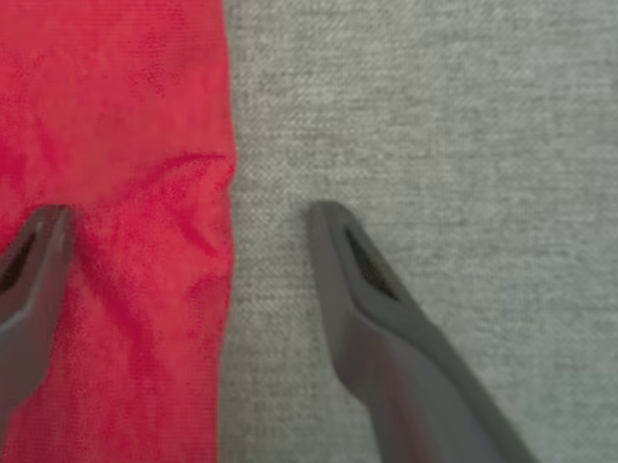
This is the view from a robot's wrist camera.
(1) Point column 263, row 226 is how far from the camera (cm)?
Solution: 9.9 cm.
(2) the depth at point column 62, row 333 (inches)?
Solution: 3.6 in.
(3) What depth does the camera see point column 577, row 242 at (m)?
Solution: 0.105 m.
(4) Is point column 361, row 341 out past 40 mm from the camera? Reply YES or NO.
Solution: YES.
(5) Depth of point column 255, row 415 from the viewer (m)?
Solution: 0.100 m.
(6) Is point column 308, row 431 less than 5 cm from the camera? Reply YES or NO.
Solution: NO.
